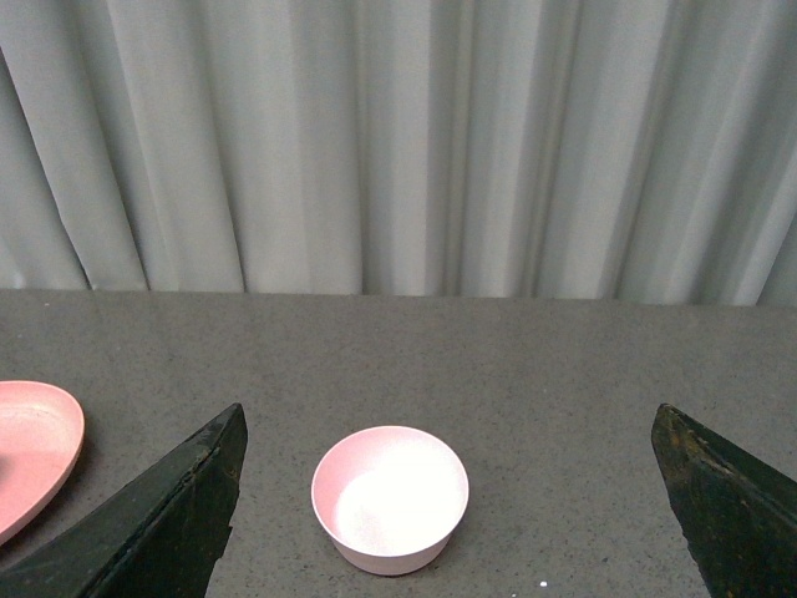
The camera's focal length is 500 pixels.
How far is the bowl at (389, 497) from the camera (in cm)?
40.6
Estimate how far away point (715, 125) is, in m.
0.604
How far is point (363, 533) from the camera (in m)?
0.392
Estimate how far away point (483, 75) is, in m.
0.606
